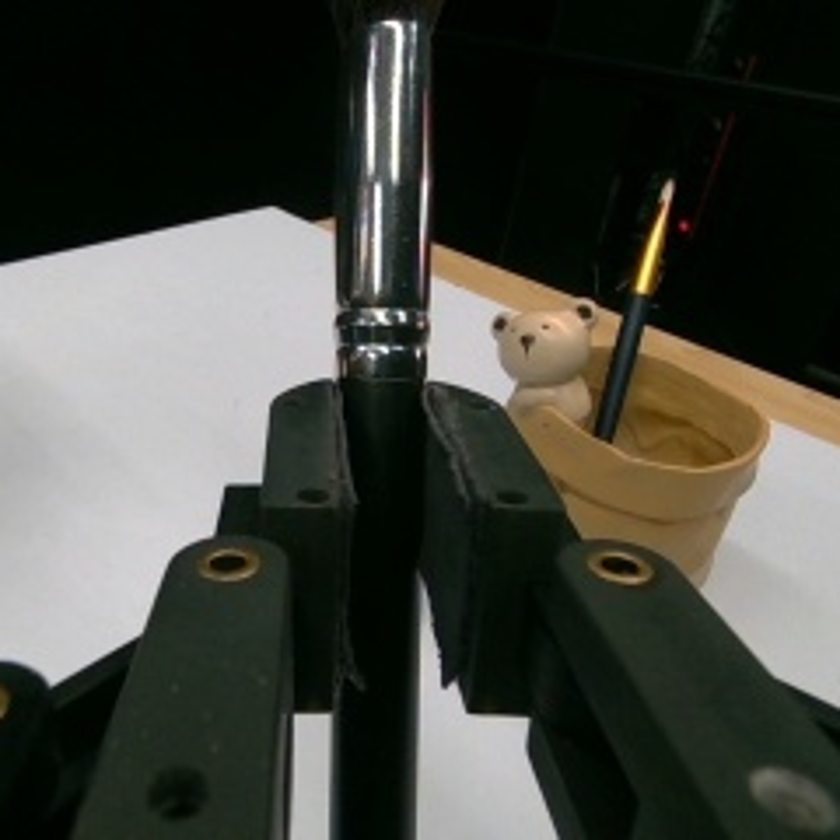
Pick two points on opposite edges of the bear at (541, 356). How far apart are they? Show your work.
True size ≈ 2.6 cm
Endpoints: (500, 354), (587, 360)
Apparent size = √((587 − 500)² + (360 − 354)²) = 87 px
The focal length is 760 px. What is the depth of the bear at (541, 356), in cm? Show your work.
Depth = focal length × true size / apparent size = 760 × 2.6 / 87 = 22.7 cm
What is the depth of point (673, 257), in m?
1.869
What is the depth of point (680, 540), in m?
0.226
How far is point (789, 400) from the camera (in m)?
0.446
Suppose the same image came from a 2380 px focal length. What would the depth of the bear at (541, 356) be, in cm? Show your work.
Depth = focal length × true size / apparent size = 2380 × 2.6 / 87 = 71.1 cm
